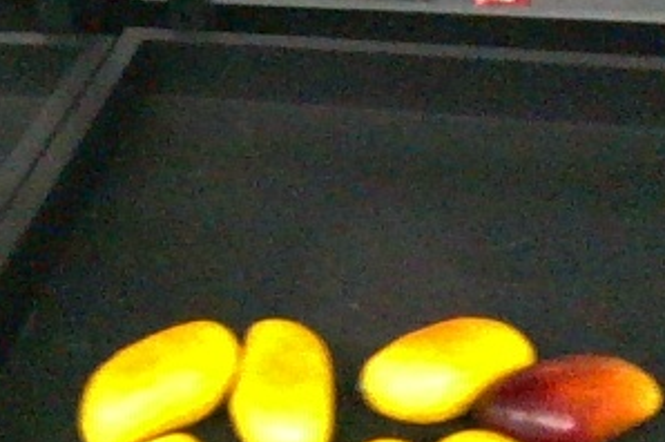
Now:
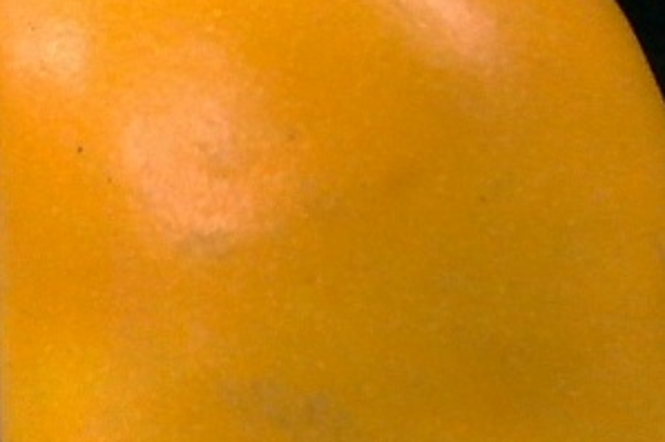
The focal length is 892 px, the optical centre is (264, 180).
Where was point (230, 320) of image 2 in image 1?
out of view
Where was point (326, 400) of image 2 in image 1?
out of view
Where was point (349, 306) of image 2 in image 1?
out of view
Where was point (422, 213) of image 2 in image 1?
out of view
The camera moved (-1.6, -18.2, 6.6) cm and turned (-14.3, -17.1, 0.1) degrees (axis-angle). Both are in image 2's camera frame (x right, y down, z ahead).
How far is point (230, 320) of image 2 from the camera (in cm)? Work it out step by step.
Same point in image 1: out of view, so can't triangulate
Estimated depth ≈ 6.2 cm
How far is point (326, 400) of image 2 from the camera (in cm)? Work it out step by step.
Same point in image 1: out of view, so can't triangulate
Estimated depth ≈ 6.2 cm
